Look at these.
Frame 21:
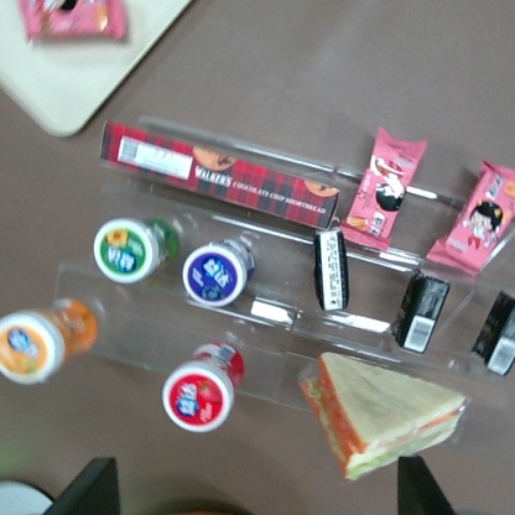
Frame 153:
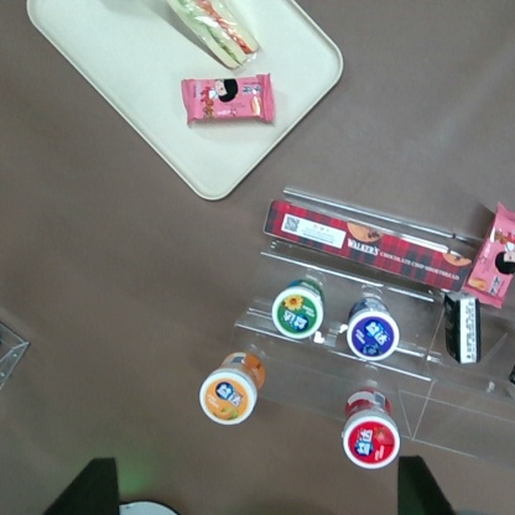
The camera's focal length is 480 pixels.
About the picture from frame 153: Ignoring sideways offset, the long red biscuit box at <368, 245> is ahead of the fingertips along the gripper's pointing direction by 0.402m.
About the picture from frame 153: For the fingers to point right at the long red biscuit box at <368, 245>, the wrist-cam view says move up.
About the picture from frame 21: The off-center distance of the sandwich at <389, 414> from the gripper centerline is 0.086m to the right.
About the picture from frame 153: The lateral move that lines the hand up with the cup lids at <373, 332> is 0.092m to the right.
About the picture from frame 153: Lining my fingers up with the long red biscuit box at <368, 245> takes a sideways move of 0.094m to the right.
